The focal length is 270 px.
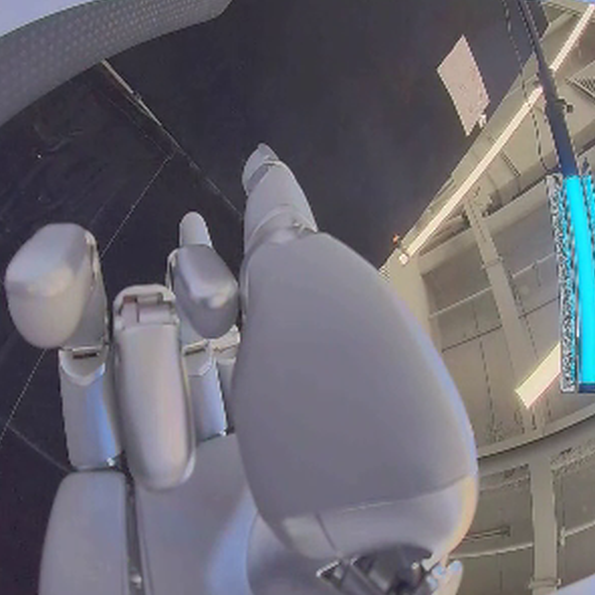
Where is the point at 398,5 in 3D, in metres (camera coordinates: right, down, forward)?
(0.413, -0.886, 0.764)

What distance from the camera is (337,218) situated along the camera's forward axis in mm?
1156

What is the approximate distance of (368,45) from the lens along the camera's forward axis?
0.83m

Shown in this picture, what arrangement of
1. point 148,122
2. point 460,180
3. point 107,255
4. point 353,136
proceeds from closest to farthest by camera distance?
point 107,255 < point 148,122 < point 353,136 < point 460,180

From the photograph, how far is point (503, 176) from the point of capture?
2.51 meters

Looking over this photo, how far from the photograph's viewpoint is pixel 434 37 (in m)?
0.84

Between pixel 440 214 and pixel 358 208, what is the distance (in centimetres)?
161.9

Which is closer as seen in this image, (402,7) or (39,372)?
(39,372)

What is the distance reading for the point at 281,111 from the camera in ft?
2.97

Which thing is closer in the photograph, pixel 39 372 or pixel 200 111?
pixel 39 372

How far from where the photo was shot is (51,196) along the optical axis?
1.815ft

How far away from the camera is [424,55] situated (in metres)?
0.87

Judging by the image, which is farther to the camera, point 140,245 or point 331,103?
point 331,103

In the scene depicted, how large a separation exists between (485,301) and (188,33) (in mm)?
3098

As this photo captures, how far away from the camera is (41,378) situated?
480mm

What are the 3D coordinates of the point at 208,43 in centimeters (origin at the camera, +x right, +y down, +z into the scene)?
(-29.7, -70.1, 73.6)

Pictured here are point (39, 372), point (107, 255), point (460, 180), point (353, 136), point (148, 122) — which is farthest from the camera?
point (460, 180)

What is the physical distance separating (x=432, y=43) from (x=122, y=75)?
1230mm

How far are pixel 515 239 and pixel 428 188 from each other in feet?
7.10

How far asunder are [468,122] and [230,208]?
1144 millimetres

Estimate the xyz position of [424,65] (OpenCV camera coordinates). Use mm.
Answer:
(544, -750, 892)

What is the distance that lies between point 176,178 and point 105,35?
0.68 m

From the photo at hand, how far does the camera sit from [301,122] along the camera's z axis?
93.5cm
